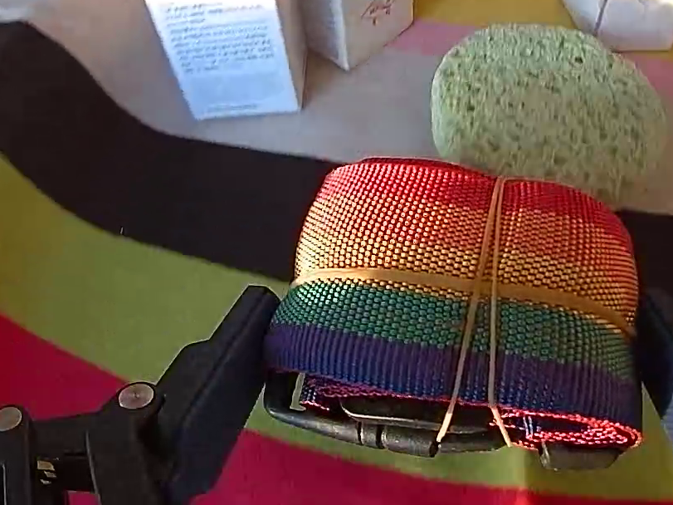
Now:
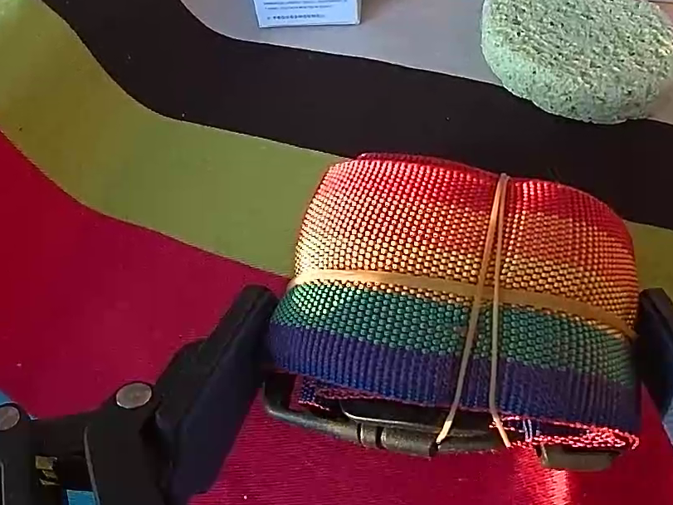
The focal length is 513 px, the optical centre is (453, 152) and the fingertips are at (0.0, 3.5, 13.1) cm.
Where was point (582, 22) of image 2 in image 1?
[547, 98]
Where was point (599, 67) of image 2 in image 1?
[566, 161]
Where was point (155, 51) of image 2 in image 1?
[87, 158]
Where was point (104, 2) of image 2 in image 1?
[28, 112]
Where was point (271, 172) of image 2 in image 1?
[211, 294]
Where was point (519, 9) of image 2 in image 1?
[473, 88]
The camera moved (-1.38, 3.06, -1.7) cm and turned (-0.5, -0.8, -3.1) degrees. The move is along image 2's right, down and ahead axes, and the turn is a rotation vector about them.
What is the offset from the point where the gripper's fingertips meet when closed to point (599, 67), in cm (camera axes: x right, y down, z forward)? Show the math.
In image 1: (566, 161)
Lens distortion: small
Without the rotation = (566, 161) rotated by (0.5, 0.8, 3.1) degrees = (573, 163)
Disparity in y = 163 - 67 = 96 px
Pixels from centre = 163 - 152 = 11 px
Depth = (focal length * move down - pixels from centre * move ahead) / disparity = (513 * 3.06 - 11 * (-1.7)) / 96 = (1569.78 - (-18.7)) / 96 = 1588.48 / 96 = 16.5 cm
Right of the camera ~ 4.9 cm
Down from the camera ~ -2.9 cm
Offset = (right, down, depth) - fingertips = (4.9, -2.9, 16.5) - (0.0, 3.5, 13.1) = (4.9, -6.4, 3.4) cm
If I closed now, would that point be between the fingertips? no
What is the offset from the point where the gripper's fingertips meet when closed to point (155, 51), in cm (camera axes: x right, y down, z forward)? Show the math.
In image 1: (87, 158)
Lens distortion: too large to triangulate
Estimated depth ~ 16.0 cm
Right of the camera ~ -10.8 cm
Down from the camera ~ -3.7 cm
Offset = (right, down, depth) - fingertips = (-10.8, -3.7, 16.0) - (0.0, 3.5, 13.1) = (-10.8, -7.2, 2.9) cm
If I closed now, would that point be between the fingertips? no
